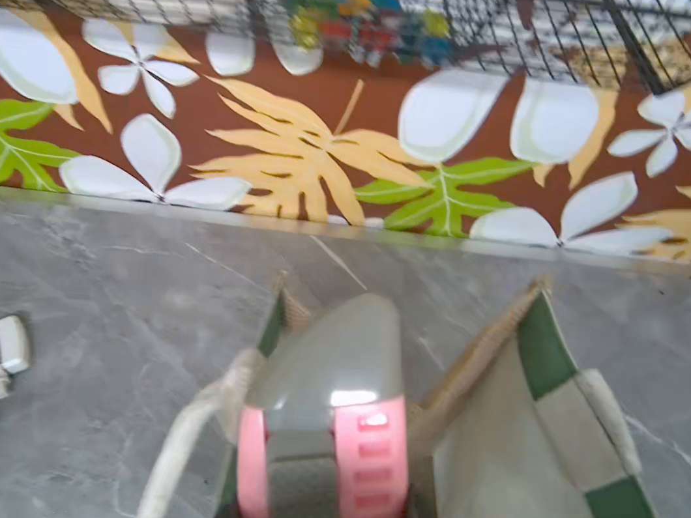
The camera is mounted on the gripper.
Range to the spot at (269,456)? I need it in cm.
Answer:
~8.1 centimeters
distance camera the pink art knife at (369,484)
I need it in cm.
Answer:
~8.4 centimeters
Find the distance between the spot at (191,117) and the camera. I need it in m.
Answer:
~0.441 meters
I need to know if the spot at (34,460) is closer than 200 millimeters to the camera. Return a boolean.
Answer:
False
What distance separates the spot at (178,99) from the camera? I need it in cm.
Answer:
~42.5 centimeters
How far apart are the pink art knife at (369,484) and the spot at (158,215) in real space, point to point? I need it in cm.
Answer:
~48.0 centimeters
